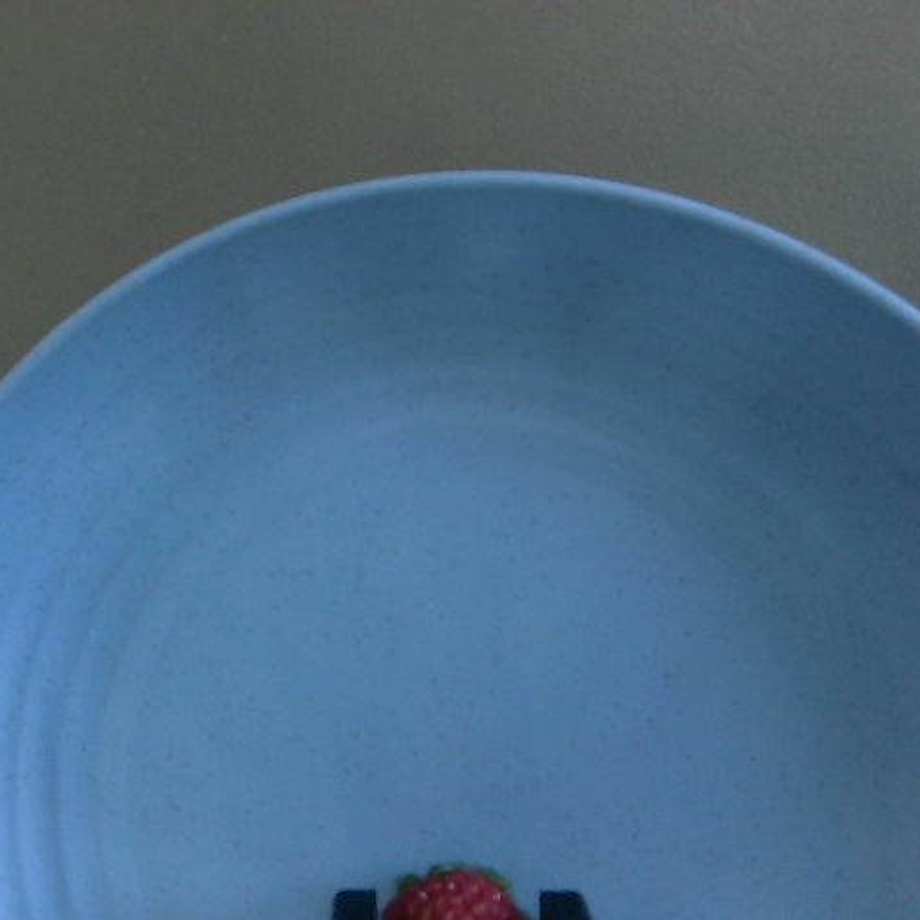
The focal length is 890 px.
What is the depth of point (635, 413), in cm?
16.2
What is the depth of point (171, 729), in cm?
17.7
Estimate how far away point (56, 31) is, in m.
0.195
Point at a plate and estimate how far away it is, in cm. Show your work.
Pixel: (436, 574)
Edge pixels: (411, 177), (411, 880)
Span in pixels = 880 - 177 = 703 px
Real span ≈ 12.9 cm
Distance = focal length · real span / span in pixels = 890 · 12.9 / 703 = 16.3 cm
